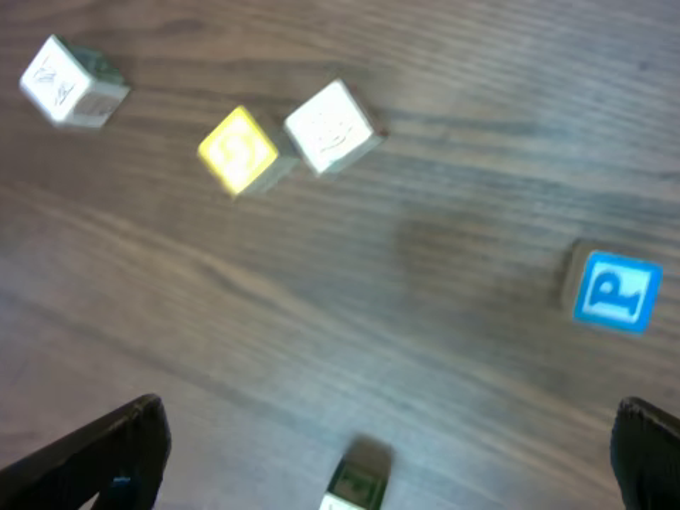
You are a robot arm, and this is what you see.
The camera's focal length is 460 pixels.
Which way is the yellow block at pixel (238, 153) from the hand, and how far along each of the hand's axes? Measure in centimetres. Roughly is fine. 7 centimeters left, 3 centimeters up and 14 centimeters forward
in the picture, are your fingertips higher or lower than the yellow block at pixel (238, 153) lower
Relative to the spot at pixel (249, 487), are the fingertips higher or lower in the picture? higher
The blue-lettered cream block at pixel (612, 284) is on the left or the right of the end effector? right
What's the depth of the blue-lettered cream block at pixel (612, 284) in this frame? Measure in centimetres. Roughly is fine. 19 centimeters
